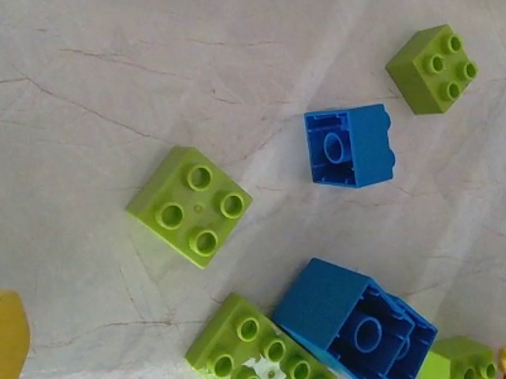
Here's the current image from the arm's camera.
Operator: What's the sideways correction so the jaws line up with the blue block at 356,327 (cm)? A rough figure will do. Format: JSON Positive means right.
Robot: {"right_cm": 3}
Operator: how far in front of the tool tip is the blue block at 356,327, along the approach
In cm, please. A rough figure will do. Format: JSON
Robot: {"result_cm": 6}
